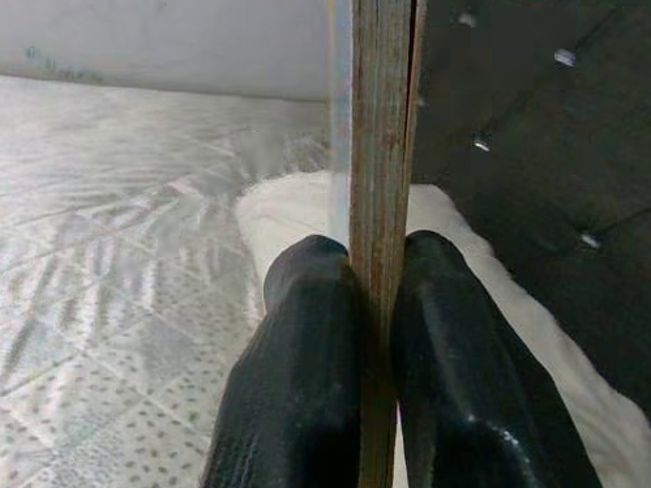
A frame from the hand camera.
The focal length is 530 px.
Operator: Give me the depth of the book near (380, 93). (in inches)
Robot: 3.1 in
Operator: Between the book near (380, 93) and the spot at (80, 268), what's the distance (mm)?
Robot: 750 mm
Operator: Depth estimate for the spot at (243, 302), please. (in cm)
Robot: 74.0 cm
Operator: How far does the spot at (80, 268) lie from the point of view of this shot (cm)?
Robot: 73.8 cm
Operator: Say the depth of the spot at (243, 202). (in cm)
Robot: 85.6 cm
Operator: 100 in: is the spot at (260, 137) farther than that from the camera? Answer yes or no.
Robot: no
